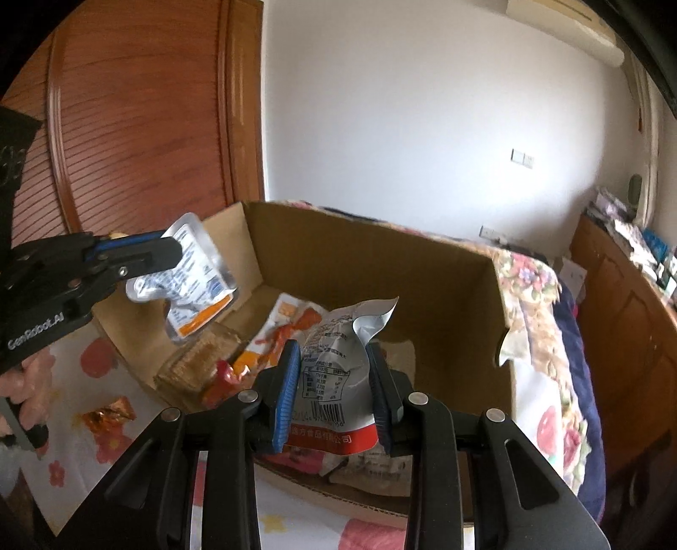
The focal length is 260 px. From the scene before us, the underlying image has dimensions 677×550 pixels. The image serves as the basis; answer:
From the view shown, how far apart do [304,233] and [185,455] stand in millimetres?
267

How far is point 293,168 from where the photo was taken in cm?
195.8

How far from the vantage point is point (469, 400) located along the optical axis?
0.156m

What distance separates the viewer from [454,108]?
1256 millimetres

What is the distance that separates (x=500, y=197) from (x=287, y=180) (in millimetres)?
1650

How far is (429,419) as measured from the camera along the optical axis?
0.218ft

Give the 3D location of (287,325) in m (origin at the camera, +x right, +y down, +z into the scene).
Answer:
(-0.049, 0.049, 0.285)

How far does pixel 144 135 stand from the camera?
22.84 inches

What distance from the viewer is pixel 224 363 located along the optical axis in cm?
21.3

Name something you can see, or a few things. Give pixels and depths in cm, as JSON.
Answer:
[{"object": "silver packet", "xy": [339, 360], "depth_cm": 11.5}, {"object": "cardboard box", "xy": [444, 296], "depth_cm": 26.8}, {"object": "foil pouch", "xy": [199, 275], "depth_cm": 16.8}]

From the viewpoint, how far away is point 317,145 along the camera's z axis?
177.2 centimetres

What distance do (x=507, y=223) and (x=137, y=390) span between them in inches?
79.59

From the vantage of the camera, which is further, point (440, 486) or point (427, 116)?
point (427, 116)

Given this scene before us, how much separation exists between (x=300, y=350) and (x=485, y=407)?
0.119 meters

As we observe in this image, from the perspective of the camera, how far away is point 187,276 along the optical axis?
0.523ft

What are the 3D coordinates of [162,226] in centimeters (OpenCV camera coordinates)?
(-61.0, -19.7, 78.8)

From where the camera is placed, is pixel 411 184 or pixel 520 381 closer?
pixel 520 381

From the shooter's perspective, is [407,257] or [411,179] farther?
[411,179]
